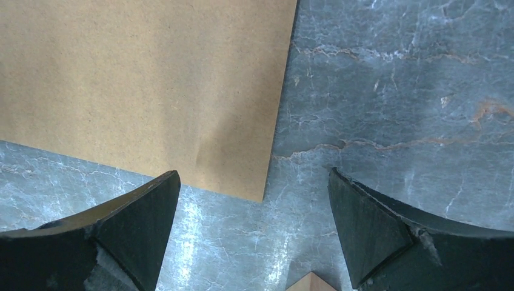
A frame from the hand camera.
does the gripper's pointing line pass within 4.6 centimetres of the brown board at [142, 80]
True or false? False.
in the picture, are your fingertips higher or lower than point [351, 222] Higher.
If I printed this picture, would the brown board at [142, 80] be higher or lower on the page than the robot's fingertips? Higher.
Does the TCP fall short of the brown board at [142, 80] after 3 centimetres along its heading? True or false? True.
